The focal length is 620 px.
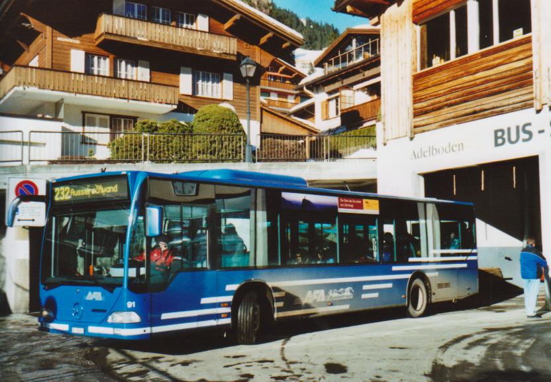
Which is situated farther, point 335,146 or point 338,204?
point 335,146

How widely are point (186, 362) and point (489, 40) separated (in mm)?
12665

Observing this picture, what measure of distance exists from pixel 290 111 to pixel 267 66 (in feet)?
86.8

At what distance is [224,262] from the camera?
32.1 feet

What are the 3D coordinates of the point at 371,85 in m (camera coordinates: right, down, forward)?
(6.84, -7.55, 44.22)

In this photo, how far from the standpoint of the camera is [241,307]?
1003 cm

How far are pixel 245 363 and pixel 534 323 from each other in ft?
21.5

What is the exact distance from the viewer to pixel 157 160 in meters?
21.5

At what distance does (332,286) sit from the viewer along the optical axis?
1173cm

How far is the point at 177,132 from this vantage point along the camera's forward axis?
77.3 ft

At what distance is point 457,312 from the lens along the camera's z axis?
14930 millimetres

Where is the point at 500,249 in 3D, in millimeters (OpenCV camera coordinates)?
(7240, 1860, 19859)

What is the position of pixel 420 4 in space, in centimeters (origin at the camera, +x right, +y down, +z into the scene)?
(429, -553, 1834)

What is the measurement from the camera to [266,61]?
3828cm

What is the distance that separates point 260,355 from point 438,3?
41.5 ft

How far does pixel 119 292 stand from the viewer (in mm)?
8562

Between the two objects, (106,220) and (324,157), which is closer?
(106,220)

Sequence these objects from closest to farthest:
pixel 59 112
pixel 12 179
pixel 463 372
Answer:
1. pixel 463 372
2. pixel 12 179
3. pixel 59 112

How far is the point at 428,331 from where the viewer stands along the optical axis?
443 inches

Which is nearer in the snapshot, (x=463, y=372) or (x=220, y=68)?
(x=463, y=372)

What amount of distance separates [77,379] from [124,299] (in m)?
1.30

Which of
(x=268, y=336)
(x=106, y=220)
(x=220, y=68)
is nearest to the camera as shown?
(x=106, y=220)

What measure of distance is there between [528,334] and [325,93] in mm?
44744
